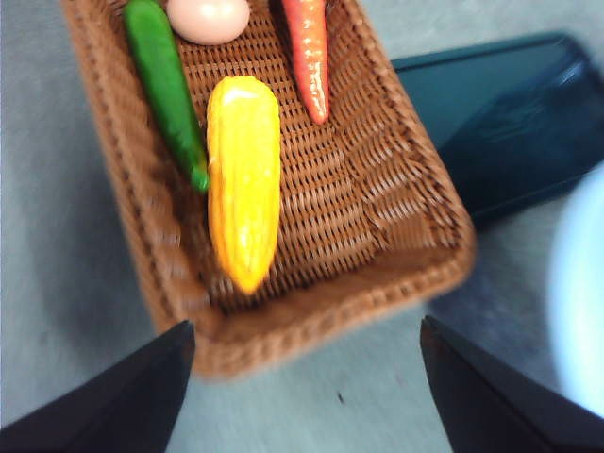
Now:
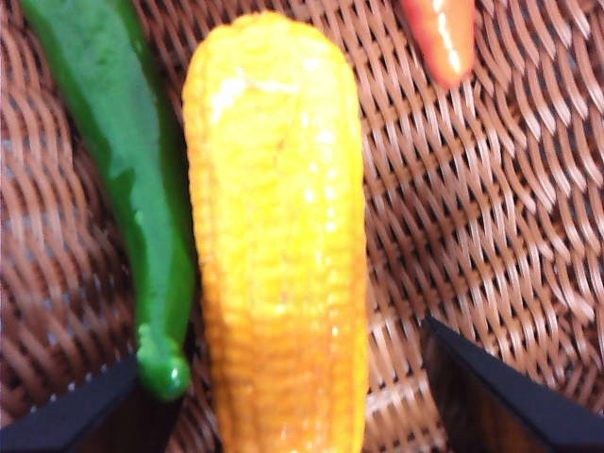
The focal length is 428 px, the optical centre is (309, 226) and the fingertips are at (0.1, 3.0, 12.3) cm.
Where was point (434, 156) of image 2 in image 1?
[313, 153]
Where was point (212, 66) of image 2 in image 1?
[225, 88]
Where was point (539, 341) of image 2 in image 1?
[362, 241]
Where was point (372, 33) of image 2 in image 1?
[286, 100]
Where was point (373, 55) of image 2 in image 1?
[286, 109]
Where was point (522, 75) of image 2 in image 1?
[349, 122]
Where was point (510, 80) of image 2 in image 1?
[344, 124]
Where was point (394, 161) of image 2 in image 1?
[295, 153]
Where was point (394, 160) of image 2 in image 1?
[295, 152]
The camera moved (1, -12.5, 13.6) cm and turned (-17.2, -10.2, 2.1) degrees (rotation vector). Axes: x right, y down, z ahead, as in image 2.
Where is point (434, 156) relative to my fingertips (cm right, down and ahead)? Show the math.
Same point in image 1: (313, 153)
Lens distortion: small
Without the rotation = (313, 153) rotated by (17.2, 10.2, -2.1) degrees = (390, 4)
Parallax in y = 4 - 156 = -152 px
Pixels from centre = 4 - 226 = -222 px
Depth = (focal length × move down - pixels from centre × move ahead) / parallax = (428 × (-12.5) - (-222) × 13.6) / (-152) = (-5350 - (-3019.2)) / (-152) = -2330.8 / (-152) = 15.3 cm
Right of the camera = (x - centre x) × depth / focal length = (434 - 309) × 15.3 / 428 = 4.5 cm
Down from the camera = (y - centre y) × depth / focal length = (156 - 226) × 15.3 / 428 = -2.5 cm
From the fingertips = (right, down, depth) - fingertips = (4.5, -2.5, 15.3) - (0.1, 3.0, 12.3) = (4.4, -5.5, 3.0) cm
Between the fingers? no
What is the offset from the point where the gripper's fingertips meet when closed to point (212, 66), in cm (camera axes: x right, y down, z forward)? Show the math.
Same point in image 1: (225, 88)
Lens distortion: small
Without the rotation = (225, 88) rotated by (17.2, 10.2, -2.1) degrees = (288, -67)
Parallax in y = -67 - 66 = -133 px
Pixels from centre = -67 - 226 = -293 px
Depth = (focal length × move down - pixels from centre × move ahead) / parallax = (428 × (-12.5) - (-293) × 13.6) / (-133) = (-5350 - (-3984.8)) / (-133) = -1365.2 / (-133) = 10.3 cm
Right of the camera = (x - centre x) × depth / focal length = (212 - 309) × 10.3 / 428 = -2.3 cm
Down from the camera = (y - centre y) × depth / focal length = (66 - 226) × 10.3 / 428 = -3.9 cm
From the fingertips = (right, down, depth) - fingertips = (-2.3, -3.9, 10.3) - (0.1, 3.0, 12.3) = (-2.4, -6.9, -2.0) cm
Between the fingers? no
